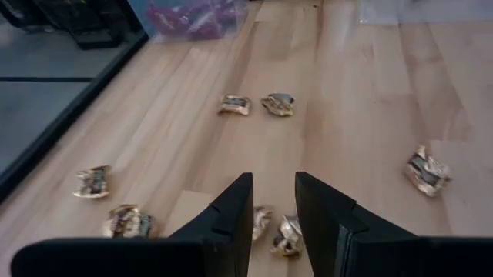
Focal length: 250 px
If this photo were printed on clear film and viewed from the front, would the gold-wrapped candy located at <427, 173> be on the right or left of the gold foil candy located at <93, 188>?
right
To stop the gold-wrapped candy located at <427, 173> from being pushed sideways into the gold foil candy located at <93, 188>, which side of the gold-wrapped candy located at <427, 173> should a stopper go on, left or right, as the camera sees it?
left
